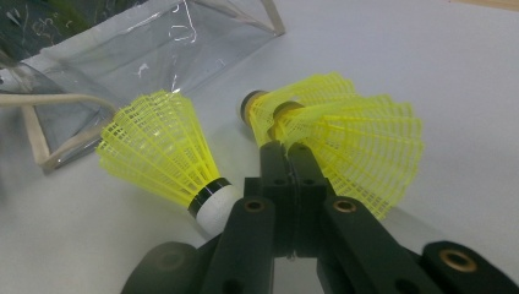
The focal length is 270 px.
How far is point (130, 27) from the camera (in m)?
0.361
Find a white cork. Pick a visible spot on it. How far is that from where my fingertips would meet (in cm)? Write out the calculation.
Where the fingertips would meet: pixel (280, 166), depth ~ 11.2 cm
White cork: pixel (218, 202), depth ~ 12.9 cm
Ahead = object depth - fingertip depth = 12.9 - 11.2 = 1.7 cm
Right of the fingertips ~ -2.8 cm
Down from the fingertips ~ 1.9 cm
Distance = sqrt(ahead**2 + right**2 + down**2) = sqrt(1.7**2 + (-2.8)**2 + 1.9**2) = 3.8 cm
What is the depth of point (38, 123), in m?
0.240
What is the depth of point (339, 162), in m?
0.139
